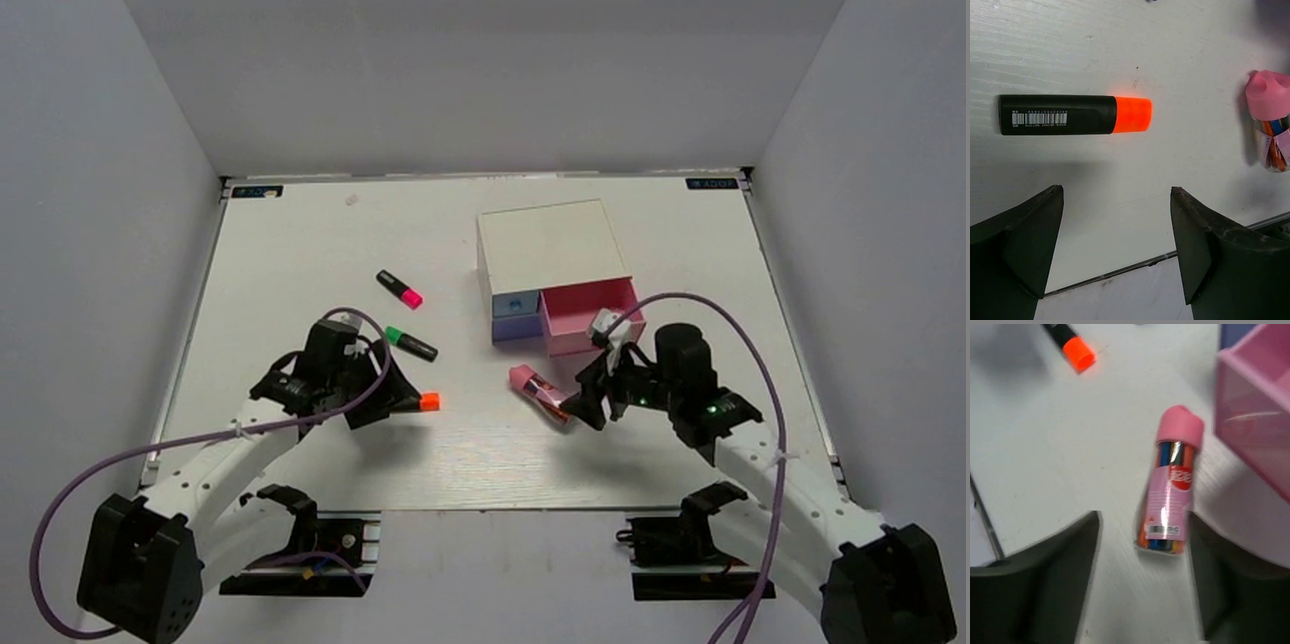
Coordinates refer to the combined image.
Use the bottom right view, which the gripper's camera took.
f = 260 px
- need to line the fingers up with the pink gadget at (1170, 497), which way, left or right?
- Looks like right.
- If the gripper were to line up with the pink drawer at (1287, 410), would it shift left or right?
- Right.
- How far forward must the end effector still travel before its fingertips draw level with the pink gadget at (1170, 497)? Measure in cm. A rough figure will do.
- 4 centimeters forward.
